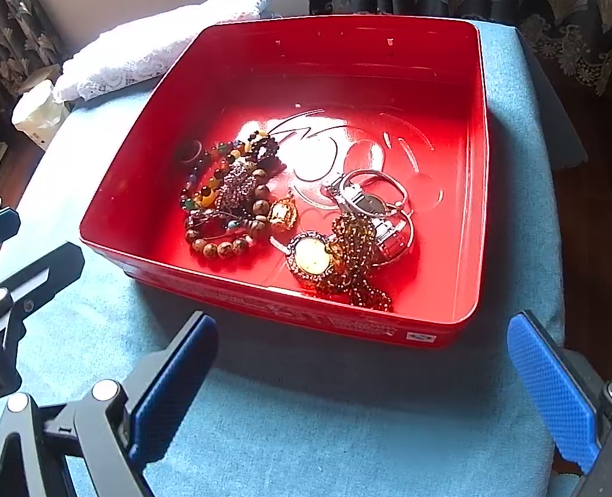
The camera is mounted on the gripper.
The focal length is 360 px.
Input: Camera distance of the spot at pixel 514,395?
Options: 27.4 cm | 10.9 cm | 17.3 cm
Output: 17.3 cm
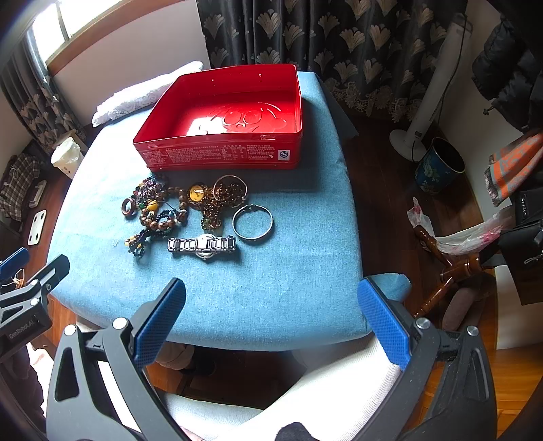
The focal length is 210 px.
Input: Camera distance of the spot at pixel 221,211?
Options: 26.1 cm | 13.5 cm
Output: 26.1 cm
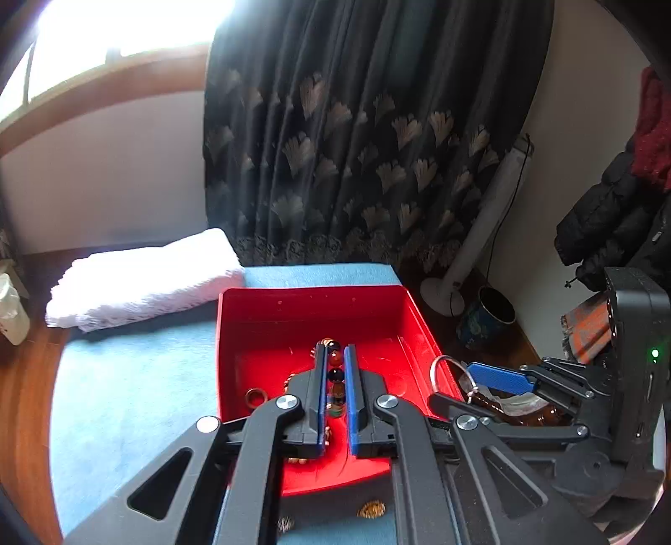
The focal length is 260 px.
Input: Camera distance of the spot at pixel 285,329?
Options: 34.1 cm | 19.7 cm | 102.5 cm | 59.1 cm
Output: 34.1 cm
